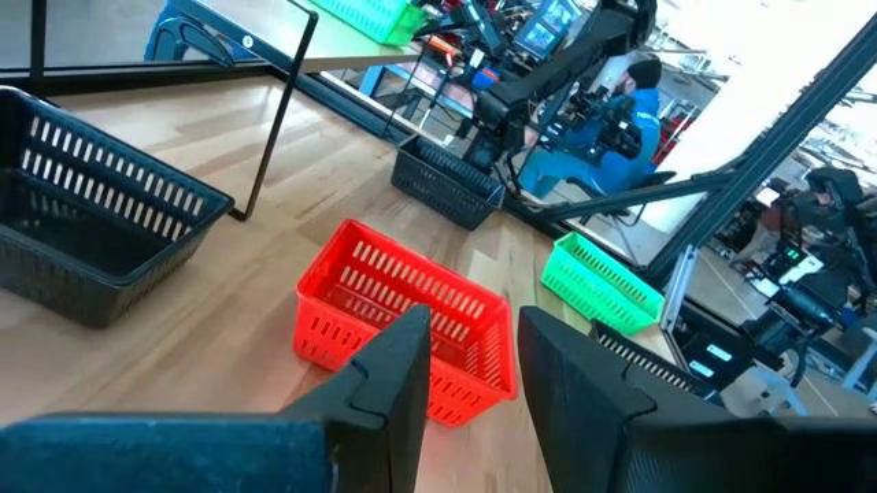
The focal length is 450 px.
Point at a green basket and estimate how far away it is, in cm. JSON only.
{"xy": [585, 275], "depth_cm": 55.4}
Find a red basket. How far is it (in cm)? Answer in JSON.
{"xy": [370, 278], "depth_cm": 37.4}
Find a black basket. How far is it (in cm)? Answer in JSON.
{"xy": [107, 218], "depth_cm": 30.5}
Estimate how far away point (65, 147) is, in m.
0.290
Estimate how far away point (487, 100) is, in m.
0.689
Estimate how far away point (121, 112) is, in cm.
42.5
